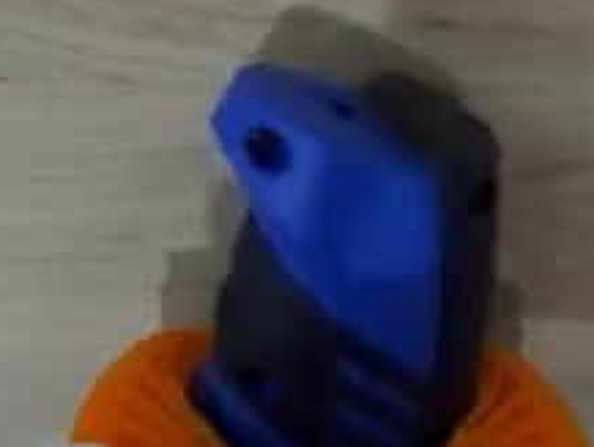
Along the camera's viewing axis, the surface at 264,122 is 16.8 cm out.
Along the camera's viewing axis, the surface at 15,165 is 19.5 cm out.
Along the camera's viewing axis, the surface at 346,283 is 16.4 cm out.
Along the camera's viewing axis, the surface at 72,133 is 19.1 cm out.
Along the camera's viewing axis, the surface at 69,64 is 18.5 cm out.
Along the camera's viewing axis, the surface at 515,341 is 20.2 cm out.
